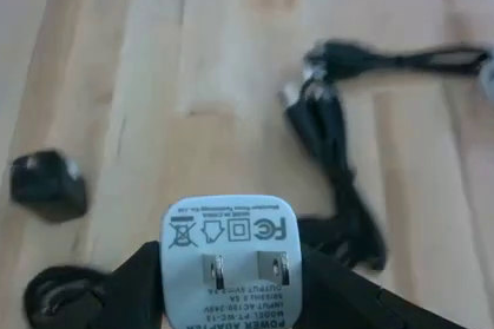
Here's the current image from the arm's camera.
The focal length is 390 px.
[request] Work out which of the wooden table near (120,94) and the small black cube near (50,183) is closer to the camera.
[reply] The small black cube, by the look of it.
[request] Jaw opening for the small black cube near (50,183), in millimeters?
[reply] 46 mm wide.
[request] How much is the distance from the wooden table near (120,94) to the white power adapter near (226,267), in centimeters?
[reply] roughly 22.2 cm
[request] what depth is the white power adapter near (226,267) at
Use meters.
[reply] The white power adapter near (226,267) sits about 0.086 m away.
